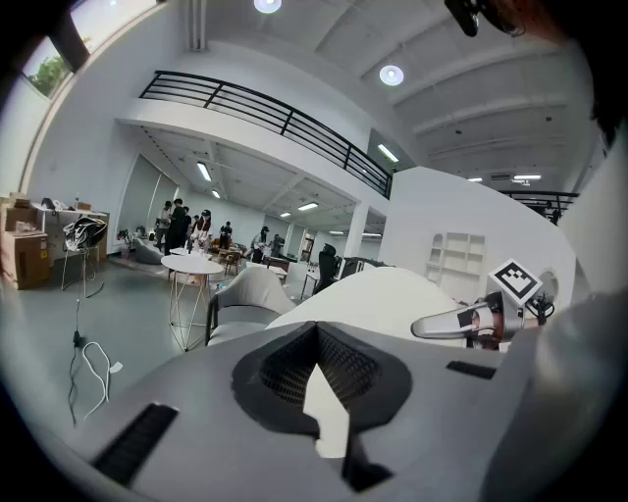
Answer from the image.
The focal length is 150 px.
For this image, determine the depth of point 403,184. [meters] ~3.306 m
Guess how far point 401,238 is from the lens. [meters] ~3.110 m
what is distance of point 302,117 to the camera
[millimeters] ~2429 mm
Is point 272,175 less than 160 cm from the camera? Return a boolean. false
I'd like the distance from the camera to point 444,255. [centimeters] ~218.6 cm
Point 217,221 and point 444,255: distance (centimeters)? ~715.9 cm
